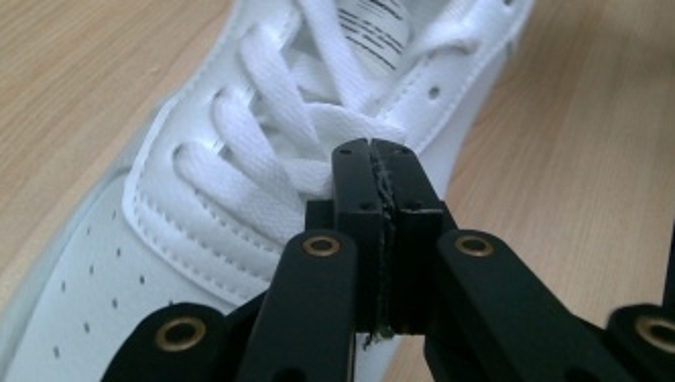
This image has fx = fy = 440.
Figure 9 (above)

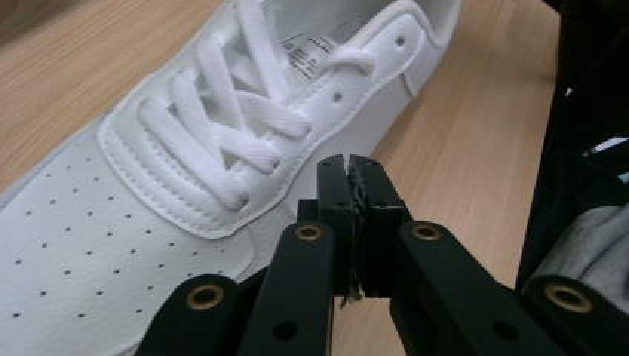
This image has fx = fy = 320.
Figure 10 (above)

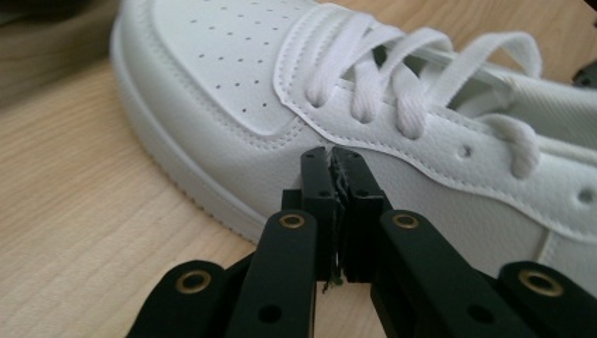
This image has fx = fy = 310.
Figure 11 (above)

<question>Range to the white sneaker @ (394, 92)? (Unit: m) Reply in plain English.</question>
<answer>Somewhere near 0.099 metres.</answer>
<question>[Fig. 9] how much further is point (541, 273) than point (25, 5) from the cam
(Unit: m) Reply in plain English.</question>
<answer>Point (541, 273) sits 0.037 metres further back.</answer>
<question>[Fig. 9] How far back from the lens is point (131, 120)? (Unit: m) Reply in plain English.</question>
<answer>Approximately 0.167 metres.</answer>
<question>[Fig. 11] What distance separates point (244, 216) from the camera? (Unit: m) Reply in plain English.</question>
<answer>Maybe 0.120 metres.</answer>
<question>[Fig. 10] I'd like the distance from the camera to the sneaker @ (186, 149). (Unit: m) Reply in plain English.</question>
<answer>Its depth is about 0.138 metres.</answer>
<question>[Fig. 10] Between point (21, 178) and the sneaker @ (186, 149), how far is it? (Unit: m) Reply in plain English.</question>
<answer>Best guess: 0.081 metres.</answer>
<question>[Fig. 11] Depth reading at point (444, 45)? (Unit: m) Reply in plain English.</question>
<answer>Its depth is about 0.114 metres.</answer>
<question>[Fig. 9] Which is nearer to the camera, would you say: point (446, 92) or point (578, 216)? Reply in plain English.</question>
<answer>It looks like point (446, 92) is nearer.</answer>
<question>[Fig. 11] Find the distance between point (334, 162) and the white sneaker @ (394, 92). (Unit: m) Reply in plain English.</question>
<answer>Straight line: 0.031 metres.</answer>
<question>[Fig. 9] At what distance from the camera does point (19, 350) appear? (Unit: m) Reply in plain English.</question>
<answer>About 0.108 metres.</answer>
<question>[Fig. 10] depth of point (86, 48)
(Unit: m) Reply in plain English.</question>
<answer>The camera is 0.184 metres from point (86, 48).</answer>
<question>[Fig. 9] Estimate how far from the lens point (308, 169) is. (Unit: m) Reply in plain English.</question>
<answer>About 0.102 metres from the camera.</answer>
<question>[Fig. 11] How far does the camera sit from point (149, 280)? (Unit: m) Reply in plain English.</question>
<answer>0.127 metres.</answer>
